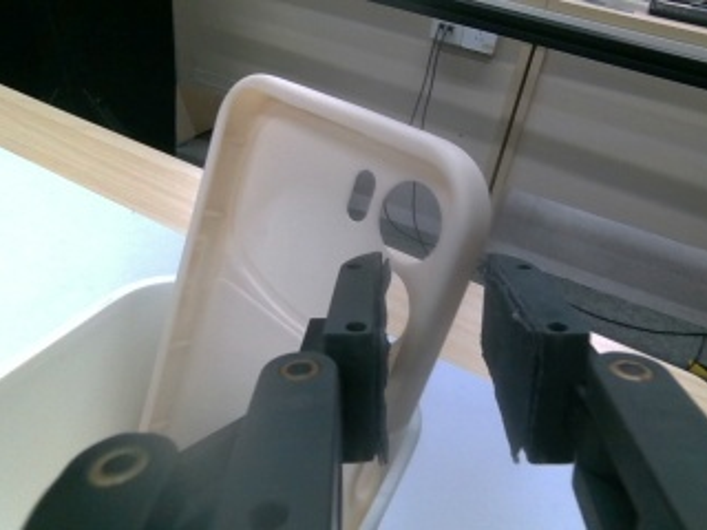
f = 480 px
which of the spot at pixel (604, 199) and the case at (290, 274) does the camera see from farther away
spot at pixel (604, 199)
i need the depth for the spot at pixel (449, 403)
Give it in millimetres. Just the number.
243
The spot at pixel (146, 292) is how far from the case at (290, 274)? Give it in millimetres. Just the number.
48
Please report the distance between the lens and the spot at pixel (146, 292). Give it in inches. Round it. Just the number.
6
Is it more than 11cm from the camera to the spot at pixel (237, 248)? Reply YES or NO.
YES
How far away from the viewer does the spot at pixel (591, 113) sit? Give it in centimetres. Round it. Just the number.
114
